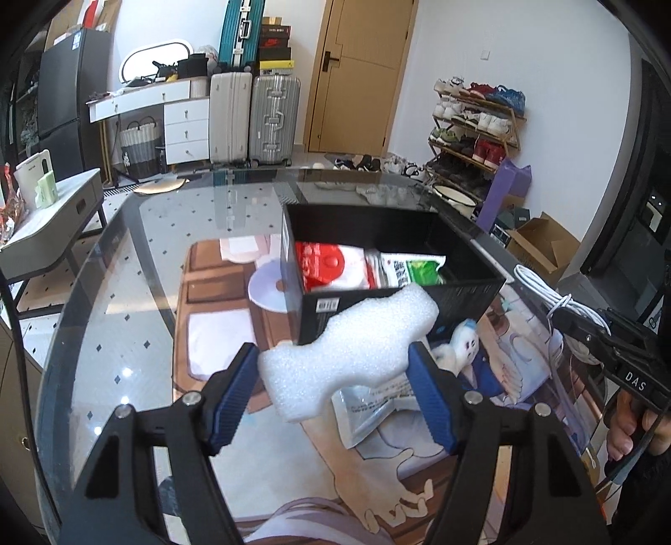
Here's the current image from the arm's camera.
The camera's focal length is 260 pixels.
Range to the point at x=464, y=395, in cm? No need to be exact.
approximately 7 cm
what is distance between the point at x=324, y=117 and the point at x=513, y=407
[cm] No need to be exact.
approximately 256 cm
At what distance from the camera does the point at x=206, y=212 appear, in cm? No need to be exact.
approximately 35 cm
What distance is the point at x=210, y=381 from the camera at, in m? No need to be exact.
approximately 0.08 m
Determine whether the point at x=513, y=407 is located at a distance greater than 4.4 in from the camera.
yes
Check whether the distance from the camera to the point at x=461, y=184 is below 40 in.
no
